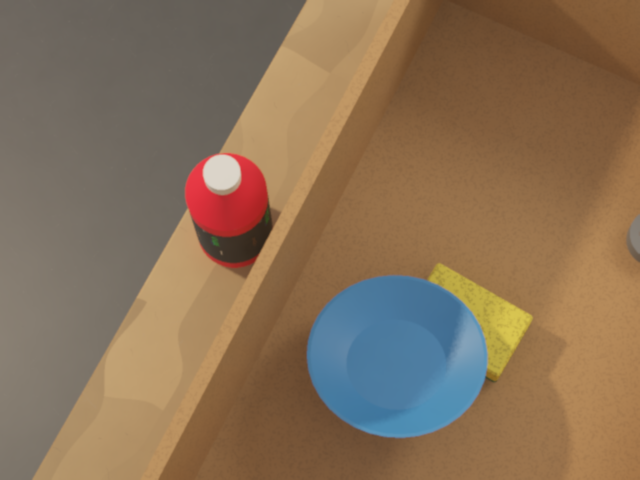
Question: How far is the bottle at <229, 209> from me, looking through this camera? Round it.
Answer: Relative to the camera, the bottle at <229, 209> sits at a depth of 1.3 meters.

Question: Between the bottle at <229, 209> and the plate at <397, 356>, what's the distance? Round it.
Answer: As the crow flies, the bottle at <229, 209> to the plate at <397, 356> is 0.2 meters.

Question: In terms of distance from the camera, does the point at <164, 334> exceed the point at <1, 372>? (yes/no)
Answer: No.

Question: At what distance from the camera does the plate at <397, 356> appear? Round it.
Answer: Seen from the camera, the plate at <397, 356> lies at a depth of 1.4 meters.

Question: Could you check if the point at <483, 408> is closer to the camera than 1 meter? (yes/no)
Answer: No.

